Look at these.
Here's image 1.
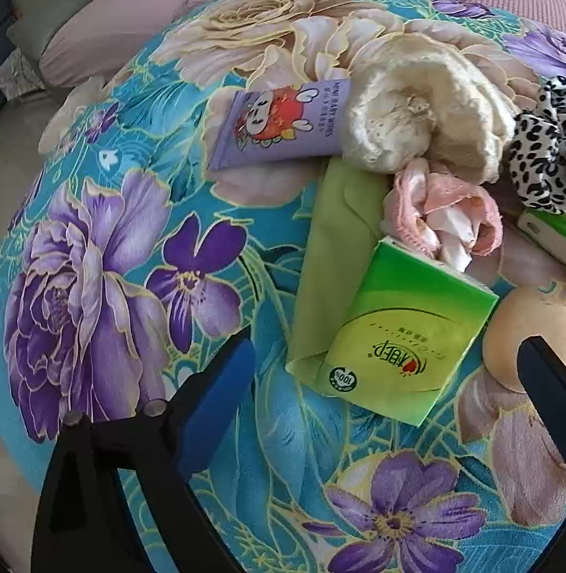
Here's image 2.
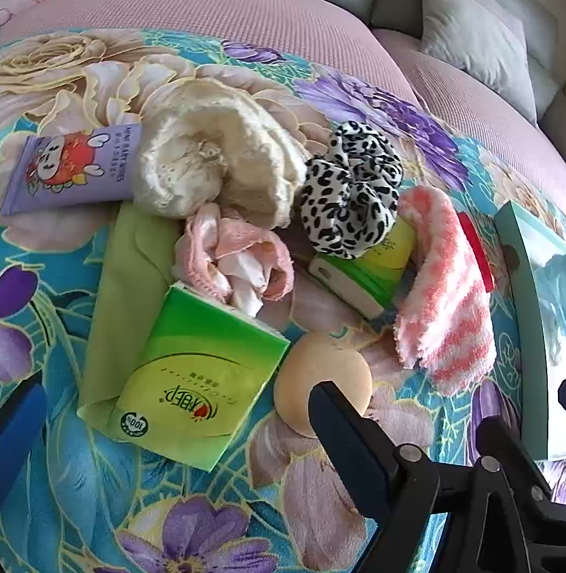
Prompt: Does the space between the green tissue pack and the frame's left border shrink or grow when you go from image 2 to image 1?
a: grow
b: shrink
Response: a

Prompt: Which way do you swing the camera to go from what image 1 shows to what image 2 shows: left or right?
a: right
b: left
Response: a

